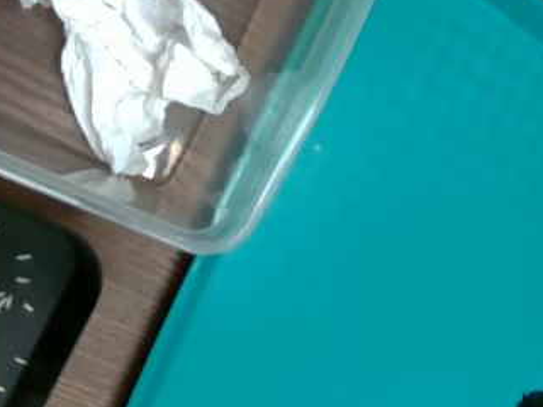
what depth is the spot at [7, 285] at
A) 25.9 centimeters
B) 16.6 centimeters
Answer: A)
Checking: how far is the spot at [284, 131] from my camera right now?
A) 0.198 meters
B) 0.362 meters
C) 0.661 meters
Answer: A)
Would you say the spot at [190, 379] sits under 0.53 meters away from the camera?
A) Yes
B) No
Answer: A)
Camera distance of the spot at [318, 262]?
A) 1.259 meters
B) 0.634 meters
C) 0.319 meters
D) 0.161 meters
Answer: C)
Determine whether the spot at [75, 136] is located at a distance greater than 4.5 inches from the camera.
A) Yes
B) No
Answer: A)
